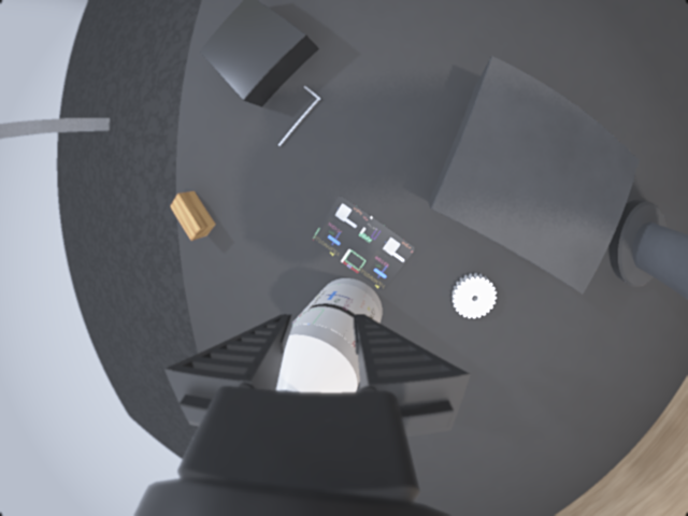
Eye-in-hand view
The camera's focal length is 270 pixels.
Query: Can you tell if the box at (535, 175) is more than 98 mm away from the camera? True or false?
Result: True
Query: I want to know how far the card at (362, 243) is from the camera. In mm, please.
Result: About 248 mm
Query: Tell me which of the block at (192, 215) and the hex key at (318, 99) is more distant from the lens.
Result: The block
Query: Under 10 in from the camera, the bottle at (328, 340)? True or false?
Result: True
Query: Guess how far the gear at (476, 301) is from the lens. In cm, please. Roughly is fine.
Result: About 22 cm
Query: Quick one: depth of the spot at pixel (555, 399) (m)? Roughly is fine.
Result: About 0.23 m
